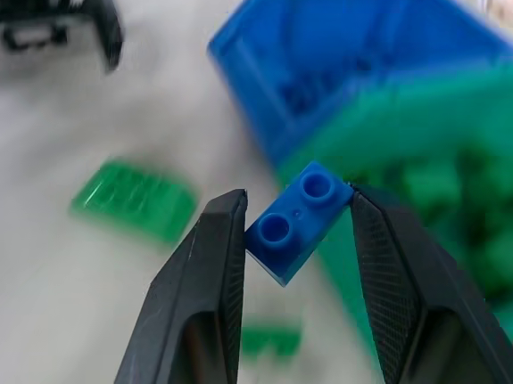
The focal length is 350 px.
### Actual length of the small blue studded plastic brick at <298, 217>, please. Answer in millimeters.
31

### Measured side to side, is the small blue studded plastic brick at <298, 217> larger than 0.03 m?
Nope.

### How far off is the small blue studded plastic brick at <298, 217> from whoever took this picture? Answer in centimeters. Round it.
10

